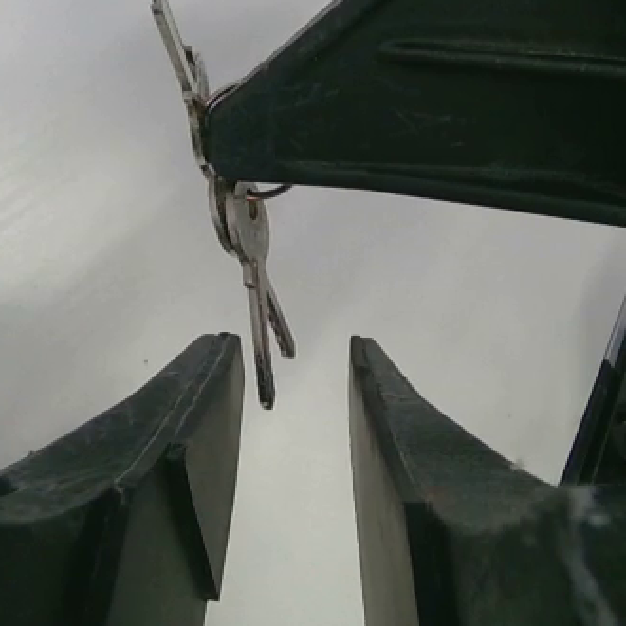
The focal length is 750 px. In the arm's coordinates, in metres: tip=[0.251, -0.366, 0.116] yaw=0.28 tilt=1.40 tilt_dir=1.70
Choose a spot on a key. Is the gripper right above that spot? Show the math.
Key: at (245, 215)
Going straight down, the gripper lands at: (62, 436)
Gap right in the picture ~ -0.017 m (as if seen from straight overhead; perspective puts the point's pixel right of the landing spot)
Gap up in the picture ~ 0.021 m
Picture right, in the arm's axes = (cos(yaw), sin(yaw)) = (cos(0.28), sin(0.28)) = (0.961, 0.276)
Picture up, in the arm's axes = (-sin(yaw), cos(yaw)) = (-0.276, 0.961)
Move = gap right * picture right + gap up * picture up = -0.017 * (0.961, 0.276) + 0.021 * (-0.276, 0.961) = (-0.022, 0.015) m
Target = tip + move = (0.251, -0.366) + (-0.022, 0.015) = (0.229, -0.351) m
Distance to move = sqrt((-0.022)**2 + 0.015**2) = 0.027 m
Lined up (within 0.02 m)? 0.027 >= 0.02, so no
